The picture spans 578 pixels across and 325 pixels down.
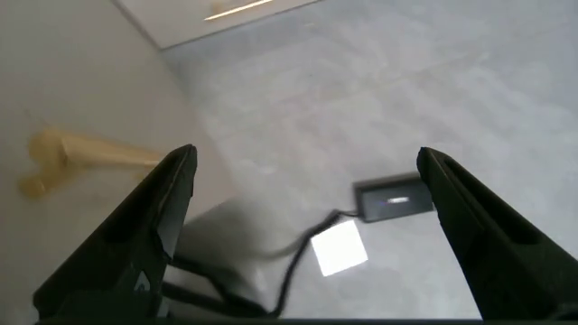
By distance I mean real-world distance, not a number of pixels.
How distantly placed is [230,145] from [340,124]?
33.0cm

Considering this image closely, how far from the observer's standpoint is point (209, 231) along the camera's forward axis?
0.836 metres

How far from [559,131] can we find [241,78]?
1.012 metres

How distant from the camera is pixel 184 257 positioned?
82.6cm

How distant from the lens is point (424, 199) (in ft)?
2.705

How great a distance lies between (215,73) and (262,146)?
25.2 cm

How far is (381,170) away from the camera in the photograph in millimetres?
876

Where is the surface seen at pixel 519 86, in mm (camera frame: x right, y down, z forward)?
(746, -250, 925)

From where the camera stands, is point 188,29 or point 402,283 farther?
point 402,283

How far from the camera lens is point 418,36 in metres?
0.911

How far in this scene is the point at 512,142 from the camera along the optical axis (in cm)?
91.1

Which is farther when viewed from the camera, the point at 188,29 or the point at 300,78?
the point at 300,78

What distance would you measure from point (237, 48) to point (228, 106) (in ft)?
0.573

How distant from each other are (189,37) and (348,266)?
734 millimetres

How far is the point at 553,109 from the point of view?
3.039ft

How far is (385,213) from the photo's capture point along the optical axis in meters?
0.826

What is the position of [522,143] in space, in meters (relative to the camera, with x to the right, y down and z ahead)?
(0.743, -0.068, 0.913)

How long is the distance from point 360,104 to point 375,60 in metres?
0.144

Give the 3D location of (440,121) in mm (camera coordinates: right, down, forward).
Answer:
(475, -132, 900)

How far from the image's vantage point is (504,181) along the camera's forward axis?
0.901m

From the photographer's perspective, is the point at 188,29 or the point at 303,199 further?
the point at 303,199
